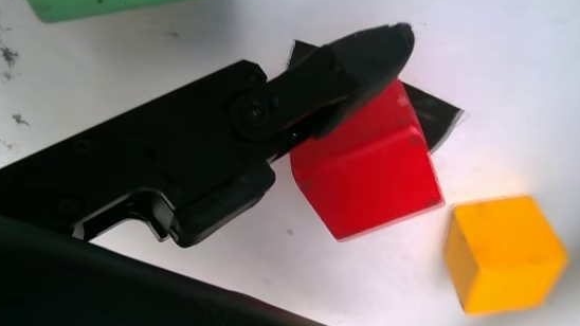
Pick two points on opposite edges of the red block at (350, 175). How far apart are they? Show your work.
Real size ≈ 4.8 cm
Edges: (306, 198), (424, 139)
Size in pixels = sqrt((424 - 306)^2 + (198 - 139)^2) = 132 px
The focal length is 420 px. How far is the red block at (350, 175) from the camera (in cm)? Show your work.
Depth = focal length * real size / size in pixels = 420 * 4.8 / 132 = 15.3 cm
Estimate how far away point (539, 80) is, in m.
0.185
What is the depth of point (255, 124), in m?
0.087
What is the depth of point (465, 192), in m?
0.237
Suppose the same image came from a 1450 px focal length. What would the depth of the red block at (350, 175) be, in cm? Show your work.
Depth = focal length * real size / size in pixels = 1450 * 4.8 / 132 = 52.7 cm
